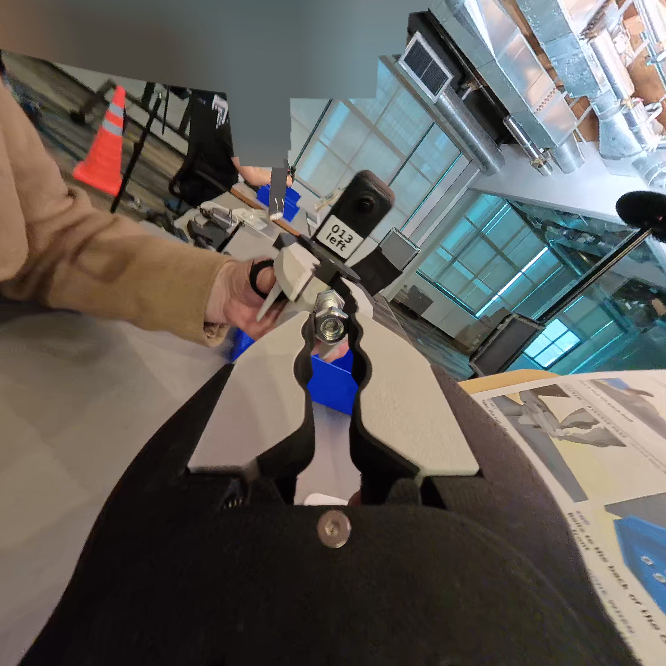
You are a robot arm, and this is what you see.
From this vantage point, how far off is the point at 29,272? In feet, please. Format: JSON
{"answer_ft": 1.0}

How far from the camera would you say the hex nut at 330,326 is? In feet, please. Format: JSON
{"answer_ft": 0.5}

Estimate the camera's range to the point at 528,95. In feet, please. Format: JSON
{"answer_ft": 9.0}

